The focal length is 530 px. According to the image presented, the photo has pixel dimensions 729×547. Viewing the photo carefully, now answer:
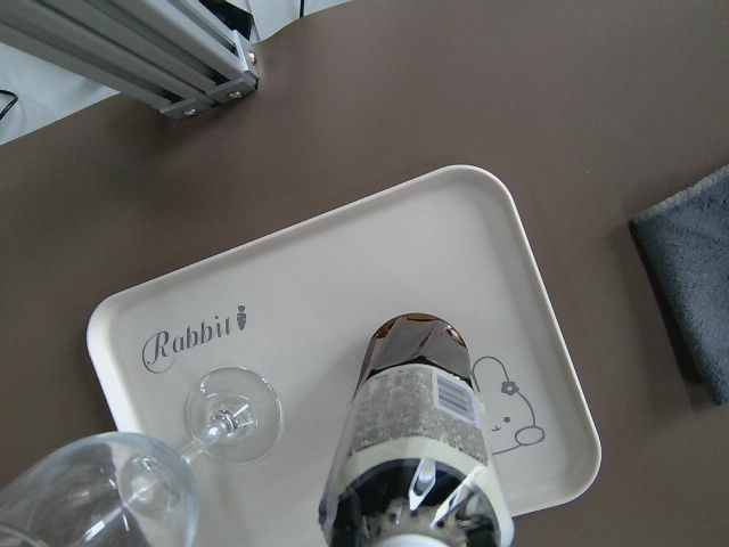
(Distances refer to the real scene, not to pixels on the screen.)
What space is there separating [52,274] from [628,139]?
1.320ft

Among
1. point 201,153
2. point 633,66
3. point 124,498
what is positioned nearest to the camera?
point 124,498

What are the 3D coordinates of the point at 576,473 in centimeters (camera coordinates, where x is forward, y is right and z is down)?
(33.0, 13.2, 12.7)

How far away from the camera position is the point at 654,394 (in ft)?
1.063

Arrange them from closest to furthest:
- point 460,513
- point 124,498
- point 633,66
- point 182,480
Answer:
point 460,513, point 124,498, point 182,480, point 633,66

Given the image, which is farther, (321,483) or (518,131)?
(321,483)

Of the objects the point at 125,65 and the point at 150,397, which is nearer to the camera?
the point at 125,65

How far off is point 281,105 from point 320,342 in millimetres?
160

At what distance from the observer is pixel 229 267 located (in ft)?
1.190

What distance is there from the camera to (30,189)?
38.5 cm

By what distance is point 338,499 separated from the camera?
160 mm

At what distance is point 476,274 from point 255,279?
0.148 m

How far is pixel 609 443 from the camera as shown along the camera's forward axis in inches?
13.02

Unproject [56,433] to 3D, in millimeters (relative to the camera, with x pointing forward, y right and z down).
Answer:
(396, -234, 122)

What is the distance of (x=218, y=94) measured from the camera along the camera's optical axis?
337 millimetres

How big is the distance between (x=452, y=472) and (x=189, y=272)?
260 mm

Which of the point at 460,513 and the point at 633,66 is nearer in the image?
the point at 460,513

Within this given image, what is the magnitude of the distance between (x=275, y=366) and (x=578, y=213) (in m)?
0.221

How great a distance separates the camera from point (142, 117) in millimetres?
366

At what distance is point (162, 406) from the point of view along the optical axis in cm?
37.9

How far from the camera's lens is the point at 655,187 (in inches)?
12.41

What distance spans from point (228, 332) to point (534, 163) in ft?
0.759

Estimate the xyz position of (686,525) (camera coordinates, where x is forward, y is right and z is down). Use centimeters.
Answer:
(32.6, 20.0, 15.8)
